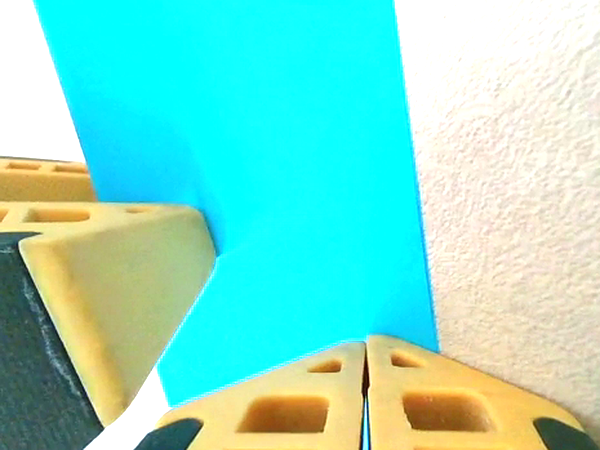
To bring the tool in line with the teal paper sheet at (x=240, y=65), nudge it left.
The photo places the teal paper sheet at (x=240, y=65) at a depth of 8.9 centimeters.
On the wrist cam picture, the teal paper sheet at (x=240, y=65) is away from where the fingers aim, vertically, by 5.0 centimeters up.
